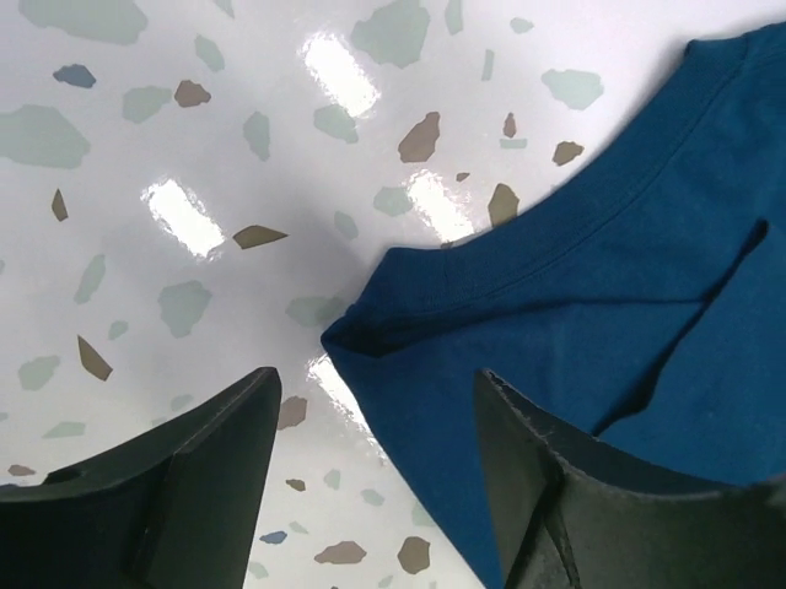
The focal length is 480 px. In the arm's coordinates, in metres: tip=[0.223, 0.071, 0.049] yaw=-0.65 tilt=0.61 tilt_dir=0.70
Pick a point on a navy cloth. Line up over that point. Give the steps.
Navy cloth: at (626, 303)
Where the gripper would land: (363, 337)
Error right in the image ≈ 0.113 m
Error up in the image ≈ 0.009 m
Image right, in the arm's axes = (cos(yaw), sin(yaw)) = (cos(-0.65), sin(-0.65)) = (0.796, -0.605)
Image up, in the arm's axes = (-sin(yaw), cos(yaw)) = (0.605, 0.796)
Move = error right × image right + error up × image up = 0.113 × (0.796, -0.605) + 0.009 × (0.605, 0.796) = (0.095, -0.061) m
Target = tip + move = (0.223, 0.071) + (0.095, -0.061) = (0.318, 0.010) m
Length of the move = √(0.095² + (-0.061)²) = 0.113 m
Already lined up (within 0.02 m)? 0.113 ≥ 0.02, so no
